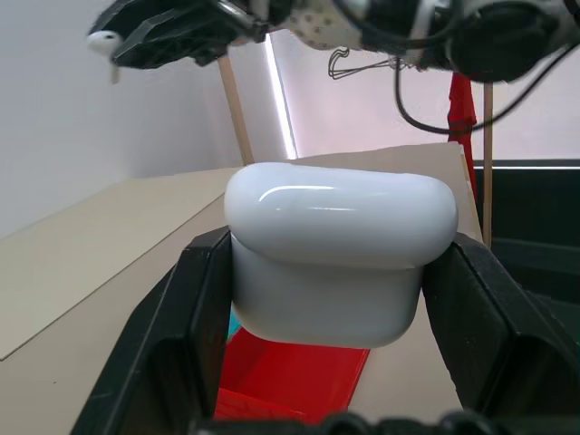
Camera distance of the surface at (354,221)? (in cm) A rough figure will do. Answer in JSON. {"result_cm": 7}
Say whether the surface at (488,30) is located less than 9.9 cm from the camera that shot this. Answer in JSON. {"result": false}
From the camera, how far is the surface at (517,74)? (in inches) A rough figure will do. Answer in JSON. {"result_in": 10}
